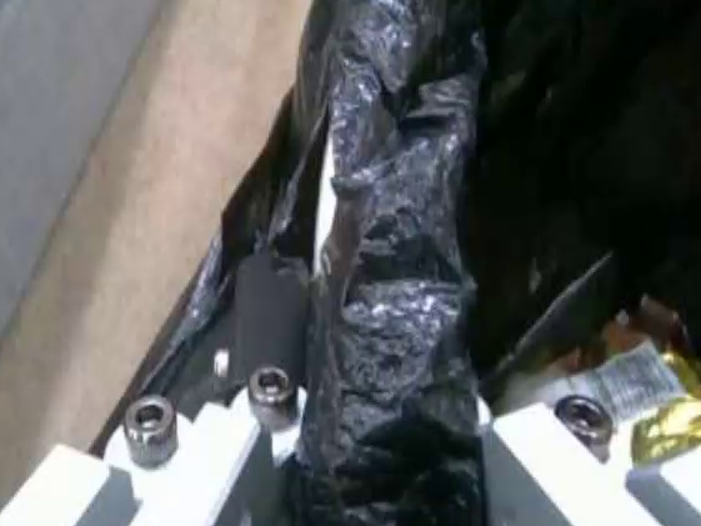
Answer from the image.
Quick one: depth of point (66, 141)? It's roughly 22.7 inches from the lens.
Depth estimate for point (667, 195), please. 8.8 inches or so.
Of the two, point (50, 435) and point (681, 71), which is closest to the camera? Point (681, 71) is nearer.
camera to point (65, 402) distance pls Its depth is about 20.1 inches.
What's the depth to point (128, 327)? Close to 21.1 inches.
